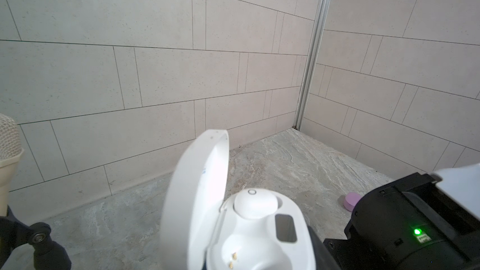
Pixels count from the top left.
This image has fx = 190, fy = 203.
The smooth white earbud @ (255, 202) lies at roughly 8.4cm from the camera.
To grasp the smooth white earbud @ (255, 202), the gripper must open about 1.4cm.
